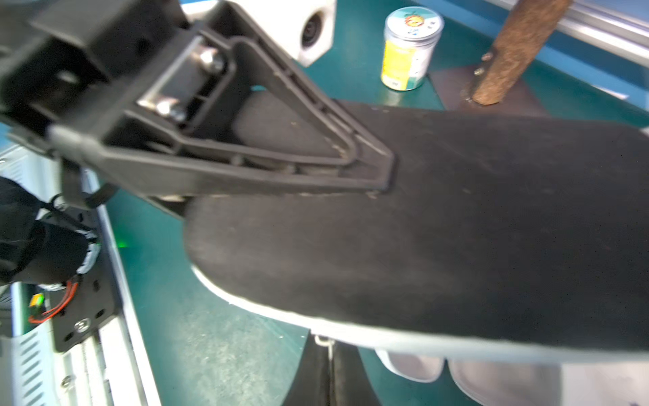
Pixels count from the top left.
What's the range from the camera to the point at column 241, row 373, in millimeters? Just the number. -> 243
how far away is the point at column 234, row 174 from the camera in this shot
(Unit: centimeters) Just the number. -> 7.3
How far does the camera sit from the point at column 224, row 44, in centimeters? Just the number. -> 8.0
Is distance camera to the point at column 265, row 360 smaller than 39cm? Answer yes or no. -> yes
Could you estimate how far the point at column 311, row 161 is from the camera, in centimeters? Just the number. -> 7.8
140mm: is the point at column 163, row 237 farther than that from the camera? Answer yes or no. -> yes
